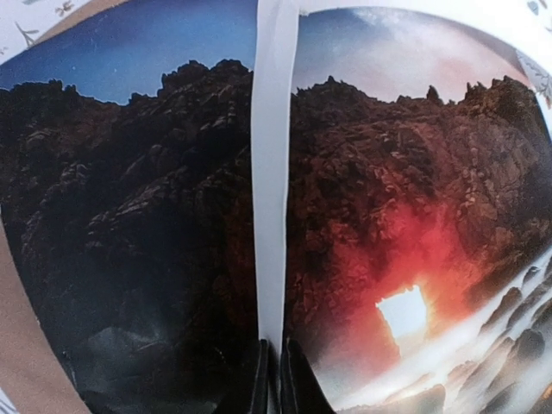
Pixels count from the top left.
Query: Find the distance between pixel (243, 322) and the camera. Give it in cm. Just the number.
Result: 10.3
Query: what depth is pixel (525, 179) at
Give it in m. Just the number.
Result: 0.125
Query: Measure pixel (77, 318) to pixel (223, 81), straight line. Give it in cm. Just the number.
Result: 11.3
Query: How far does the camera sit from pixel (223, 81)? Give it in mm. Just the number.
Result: 107
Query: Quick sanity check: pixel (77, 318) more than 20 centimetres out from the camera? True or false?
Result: False.
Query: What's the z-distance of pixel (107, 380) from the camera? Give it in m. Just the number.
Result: 0.095
